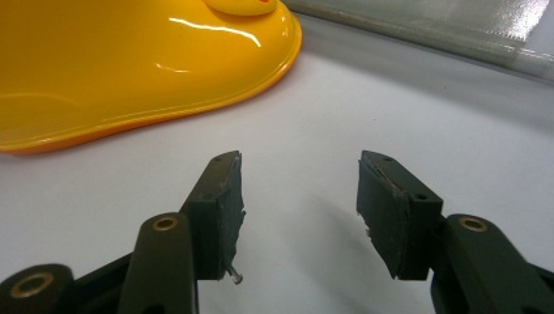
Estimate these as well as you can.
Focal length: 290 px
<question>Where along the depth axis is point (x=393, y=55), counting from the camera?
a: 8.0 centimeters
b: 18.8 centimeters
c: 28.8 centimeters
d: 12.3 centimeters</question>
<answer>b: 18.8 centimeters</answer>
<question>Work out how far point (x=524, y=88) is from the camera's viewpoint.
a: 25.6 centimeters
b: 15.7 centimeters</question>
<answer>b: 15.7 centimeters</answer>
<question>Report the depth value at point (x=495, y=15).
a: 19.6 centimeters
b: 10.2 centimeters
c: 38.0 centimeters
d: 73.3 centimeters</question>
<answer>a: 19.6 centimeters</answer>
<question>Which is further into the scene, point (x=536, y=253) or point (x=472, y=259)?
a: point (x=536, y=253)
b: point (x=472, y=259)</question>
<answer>a: point (x=536, y=253)</answer>
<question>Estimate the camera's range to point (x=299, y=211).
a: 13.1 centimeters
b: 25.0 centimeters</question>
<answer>a: 13.1 centimeters</answer>
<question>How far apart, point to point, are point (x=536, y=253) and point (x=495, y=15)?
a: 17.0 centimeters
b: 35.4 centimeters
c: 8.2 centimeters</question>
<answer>a: 17.0 centimeters</answer>
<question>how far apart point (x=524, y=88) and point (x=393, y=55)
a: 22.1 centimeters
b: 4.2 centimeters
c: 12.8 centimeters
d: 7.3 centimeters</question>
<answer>d: 7.3 centimeters</answer>
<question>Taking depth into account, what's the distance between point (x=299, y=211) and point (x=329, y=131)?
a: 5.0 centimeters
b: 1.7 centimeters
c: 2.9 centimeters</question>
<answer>a: 5.0 centimeters</answer>
